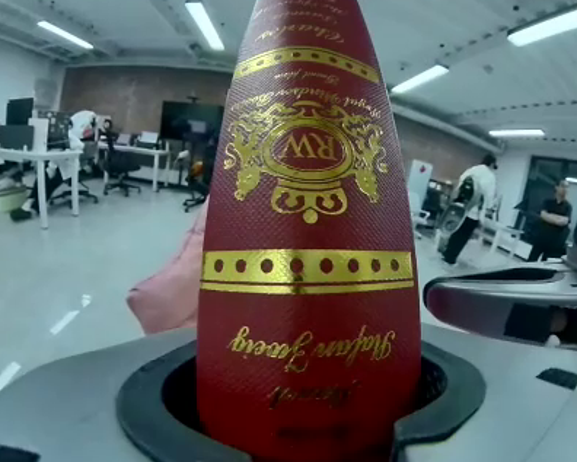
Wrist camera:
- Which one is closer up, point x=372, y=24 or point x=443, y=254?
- Looks like point x=372, y=24.
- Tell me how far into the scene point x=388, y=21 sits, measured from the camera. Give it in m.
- Looks like 1.76 meters.
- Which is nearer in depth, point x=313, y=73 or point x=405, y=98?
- Point x=313, y=73.
